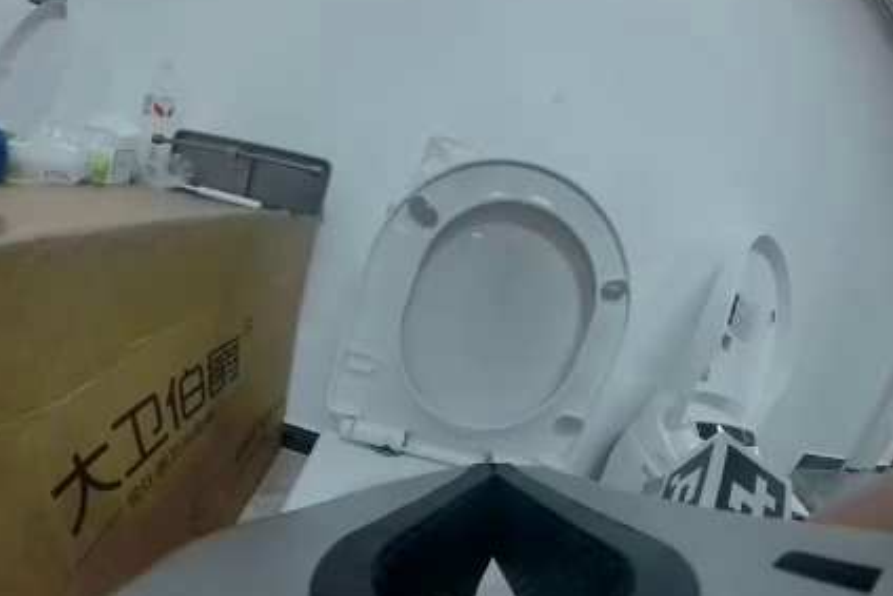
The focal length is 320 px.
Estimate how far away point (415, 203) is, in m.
0.36
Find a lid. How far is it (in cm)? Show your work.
Pixel: (485, 333)
Endpoints: (365, 278), (613, 354)
Size in pixels = sqrt((613 - 365)^2 + (354 - 278)^2) = 259 px
Actual size: about 34.5 cm
Depth = focal length * actual size / size in pixels = 320 * 34.5 / 259 = 42.6 cm
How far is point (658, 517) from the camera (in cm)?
7.0
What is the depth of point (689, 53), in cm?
60.6
